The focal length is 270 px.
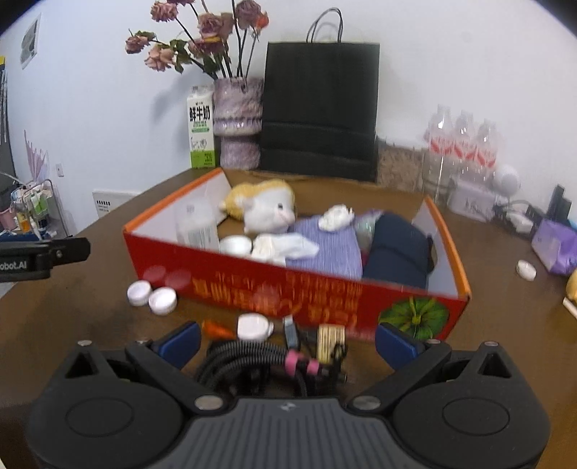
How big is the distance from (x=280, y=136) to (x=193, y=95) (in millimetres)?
276

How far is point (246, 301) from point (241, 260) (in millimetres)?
46

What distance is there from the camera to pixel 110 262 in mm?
316

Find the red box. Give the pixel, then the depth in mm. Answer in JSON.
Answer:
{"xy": [252, 285], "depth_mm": 220}

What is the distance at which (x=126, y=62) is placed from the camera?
0.643m

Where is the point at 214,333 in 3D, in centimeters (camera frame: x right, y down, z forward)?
(-6.5, 6.3, 22.1)

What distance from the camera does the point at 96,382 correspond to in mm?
52

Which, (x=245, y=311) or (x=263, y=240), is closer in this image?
(x=245, y=311)

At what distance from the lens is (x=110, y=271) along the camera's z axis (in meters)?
0.299

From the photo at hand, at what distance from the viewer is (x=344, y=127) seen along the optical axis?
502 mm

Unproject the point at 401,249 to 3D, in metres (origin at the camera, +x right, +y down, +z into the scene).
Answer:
(0.112, -0.011, 0.251)

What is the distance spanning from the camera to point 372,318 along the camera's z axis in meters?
0.206

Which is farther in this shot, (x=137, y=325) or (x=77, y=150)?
(x=77, y=150)

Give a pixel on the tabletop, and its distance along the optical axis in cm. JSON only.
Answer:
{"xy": [90, 325], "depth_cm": 22.3}

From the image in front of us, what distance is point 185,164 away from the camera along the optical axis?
81.0 cm

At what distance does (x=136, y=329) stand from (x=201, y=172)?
0.514m

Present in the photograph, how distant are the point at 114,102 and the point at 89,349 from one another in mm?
1122

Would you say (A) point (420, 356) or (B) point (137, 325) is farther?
(B) point (137, 325)

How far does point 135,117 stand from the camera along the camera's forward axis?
30.03 inches
